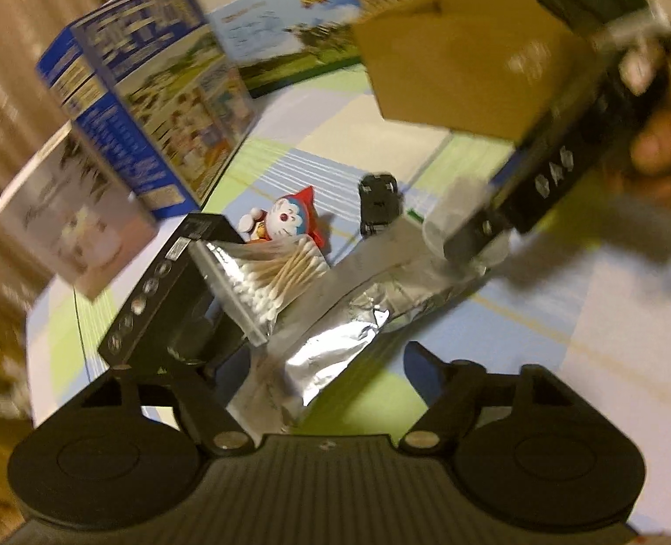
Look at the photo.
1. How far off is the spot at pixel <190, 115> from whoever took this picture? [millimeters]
Somewhere near 338mm.
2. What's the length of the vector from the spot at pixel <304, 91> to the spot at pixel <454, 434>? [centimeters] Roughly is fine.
That's roughly 55cm.
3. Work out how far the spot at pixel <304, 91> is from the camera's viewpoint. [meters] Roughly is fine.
Approximately 0.49m.
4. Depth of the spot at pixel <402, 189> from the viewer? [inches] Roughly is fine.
The spot at pixel <402, 189> sits about 11in away.
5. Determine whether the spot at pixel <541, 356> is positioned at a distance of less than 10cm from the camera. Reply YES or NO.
NO
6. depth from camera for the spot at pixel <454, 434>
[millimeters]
It's 63mm away.
